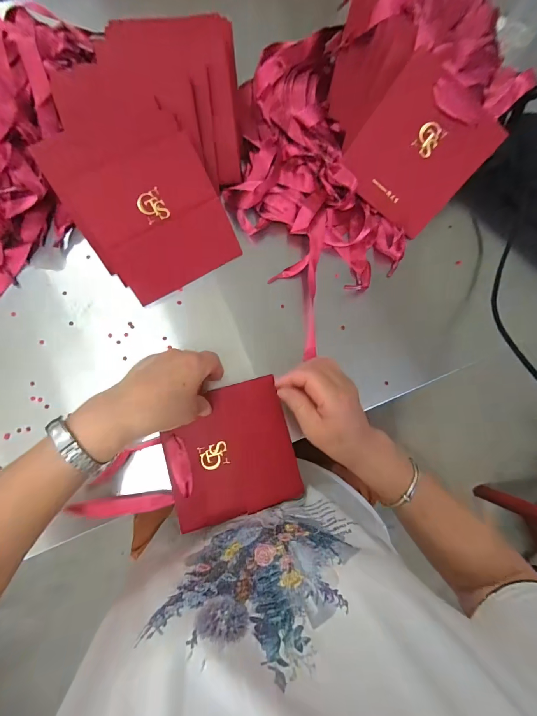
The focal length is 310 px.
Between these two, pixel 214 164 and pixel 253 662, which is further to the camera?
pixel 214 164

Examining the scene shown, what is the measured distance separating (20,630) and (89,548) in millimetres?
241

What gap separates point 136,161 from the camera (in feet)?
1.075

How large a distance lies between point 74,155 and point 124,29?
0.171 meters

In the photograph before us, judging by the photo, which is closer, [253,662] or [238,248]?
[253,662]

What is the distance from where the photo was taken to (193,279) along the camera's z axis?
15.17 inches

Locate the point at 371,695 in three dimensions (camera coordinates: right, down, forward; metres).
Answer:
(0.055, 0.181, 0.166)

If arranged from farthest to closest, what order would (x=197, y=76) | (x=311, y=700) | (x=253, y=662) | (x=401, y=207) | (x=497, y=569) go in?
(x=401, y=207) > (x=197, y=76) > (x=497, y=569) > (x=253, y=662) > (x=311, y=700)

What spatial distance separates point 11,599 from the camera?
0.900 m

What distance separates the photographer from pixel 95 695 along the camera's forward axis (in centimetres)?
19.9

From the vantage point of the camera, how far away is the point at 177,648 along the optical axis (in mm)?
195

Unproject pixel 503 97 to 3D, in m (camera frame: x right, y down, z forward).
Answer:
(0.257, -0.286, 0.339)

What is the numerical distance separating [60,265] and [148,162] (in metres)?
0.165

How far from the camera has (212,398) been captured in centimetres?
35.2

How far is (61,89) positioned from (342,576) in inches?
20.46

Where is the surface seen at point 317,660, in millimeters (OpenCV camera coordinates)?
(30, 183, 187)

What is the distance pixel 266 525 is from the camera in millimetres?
306

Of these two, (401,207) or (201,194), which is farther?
(401,207)

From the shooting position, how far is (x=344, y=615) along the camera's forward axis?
205 millimetres

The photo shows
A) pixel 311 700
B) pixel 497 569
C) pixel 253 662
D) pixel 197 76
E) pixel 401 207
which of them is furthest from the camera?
pixel 401 207

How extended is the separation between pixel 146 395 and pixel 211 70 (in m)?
0.366

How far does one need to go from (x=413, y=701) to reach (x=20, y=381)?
43.0cm

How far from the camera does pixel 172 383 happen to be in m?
0.268
